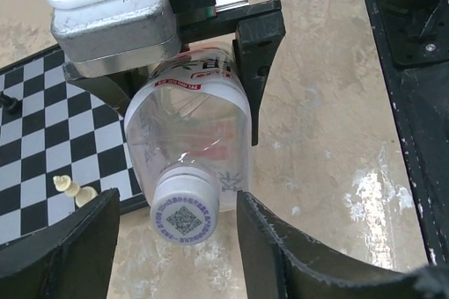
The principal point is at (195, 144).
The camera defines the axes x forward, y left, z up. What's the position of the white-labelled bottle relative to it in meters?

0.183, 0.003, 0.013

